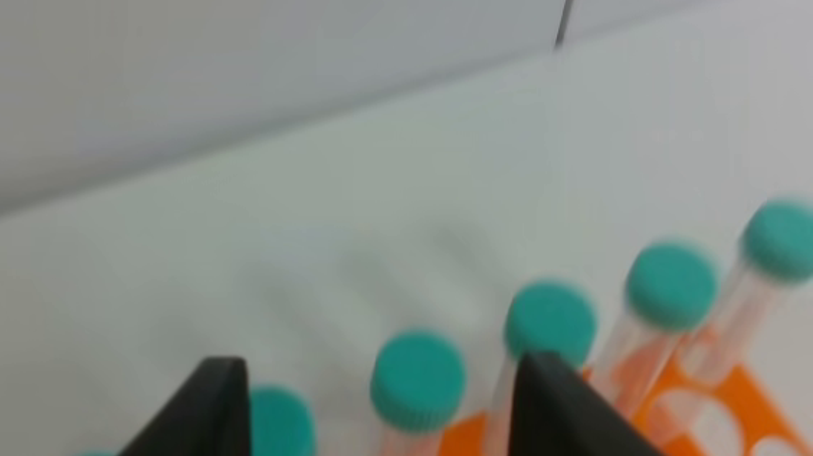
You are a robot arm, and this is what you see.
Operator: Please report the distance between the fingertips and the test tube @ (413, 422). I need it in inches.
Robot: 2.8
